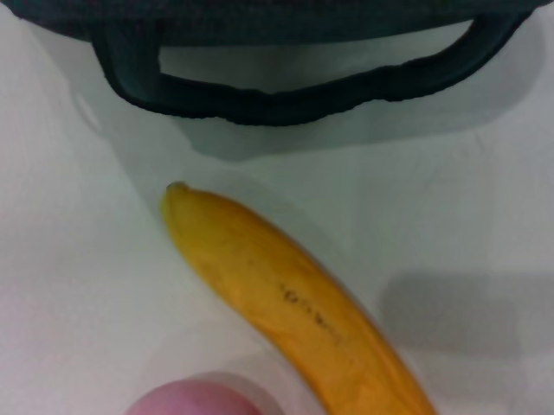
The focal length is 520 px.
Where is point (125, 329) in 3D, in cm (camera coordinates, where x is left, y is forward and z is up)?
(6.0, 20.3, -4.7)

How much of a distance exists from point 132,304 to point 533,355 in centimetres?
16.0

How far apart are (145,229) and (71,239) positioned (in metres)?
0.029

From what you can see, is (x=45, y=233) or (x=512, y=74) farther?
(x=512, y=74)

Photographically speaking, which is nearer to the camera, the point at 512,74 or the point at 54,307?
the point at 54,307

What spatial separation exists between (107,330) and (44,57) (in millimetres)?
128

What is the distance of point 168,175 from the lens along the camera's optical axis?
0.739 feet

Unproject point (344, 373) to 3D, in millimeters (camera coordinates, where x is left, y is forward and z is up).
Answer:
(-21, 184, -58)

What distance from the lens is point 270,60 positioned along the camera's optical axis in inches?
9.78

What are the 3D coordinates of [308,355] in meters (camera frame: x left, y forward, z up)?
(-0.009, 0.187, -0.052)

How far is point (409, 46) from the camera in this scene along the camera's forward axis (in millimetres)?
260

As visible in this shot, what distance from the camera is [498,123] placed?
248mm

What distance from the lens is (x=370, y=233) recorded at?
0.223m

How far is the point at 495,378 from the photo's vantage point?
20.6 centimetres

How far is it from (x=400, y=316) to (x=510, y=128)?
0.107m

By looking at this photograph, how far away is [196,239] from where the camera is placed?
0.644 feet

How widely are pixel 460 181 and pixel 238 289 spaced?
0.113 meters

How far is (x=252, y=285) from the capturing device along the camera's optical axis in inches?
7.47

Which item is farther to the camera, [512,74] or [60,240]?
[512,74]

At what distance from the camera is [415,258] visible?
0.725 feet

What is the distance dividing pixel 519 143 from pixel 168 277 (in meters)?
0.170
